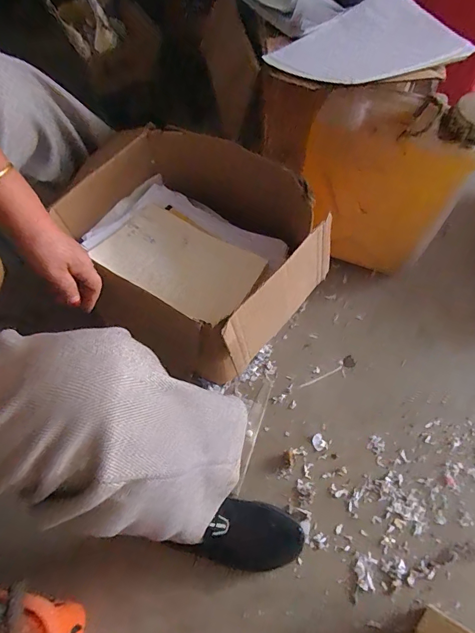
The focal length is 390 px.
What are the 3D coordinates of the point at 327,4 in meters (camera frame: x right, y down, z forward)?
(0.147, -0.508, 0.630)

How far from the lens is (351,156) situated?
0.607 meters

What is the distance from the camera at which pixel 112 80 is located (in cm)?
101.5

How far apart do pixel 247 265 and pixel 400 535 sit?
0.498 metres

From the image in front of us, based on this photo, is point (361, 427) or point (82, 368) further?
point (361, 427)

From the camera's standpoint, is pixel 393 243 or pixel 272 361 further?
pixel 272 361

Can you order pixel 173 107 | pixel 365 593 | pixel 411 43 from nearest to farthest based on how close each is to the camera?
pixel 365 593
pixel 411 43
pixel 173 107

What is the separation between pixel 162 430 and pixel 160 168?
22.26 inches

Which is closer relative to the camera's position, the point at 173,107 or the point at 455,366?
the point at 455,366

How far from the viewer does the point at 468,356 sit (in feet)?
2.412

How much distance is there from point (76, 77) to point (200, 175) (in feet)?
1.925

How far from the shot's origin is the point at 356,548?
1.998ft

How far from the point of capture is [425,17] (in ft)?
2.128

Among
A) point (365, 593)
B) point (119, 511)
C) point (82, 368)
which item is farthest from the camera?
point (365, 593)

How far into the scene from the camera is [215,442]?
1.469ft

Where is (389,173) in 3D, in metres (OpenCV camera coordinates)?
(0.230, -0.217, 0.585)

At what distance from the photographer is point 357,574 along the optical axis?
0.594 metres

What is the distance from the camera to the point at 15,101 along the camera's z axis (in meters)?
0.550

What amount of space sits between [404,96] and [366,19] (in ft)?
0.631

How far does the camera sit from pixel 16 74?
540mm

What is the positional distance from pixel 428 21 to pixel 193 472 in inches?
31.17

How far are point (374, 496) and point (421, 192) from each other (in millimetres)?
490

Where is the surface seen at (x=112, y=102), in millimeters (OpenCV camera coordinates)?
(-337, -579, 1048)
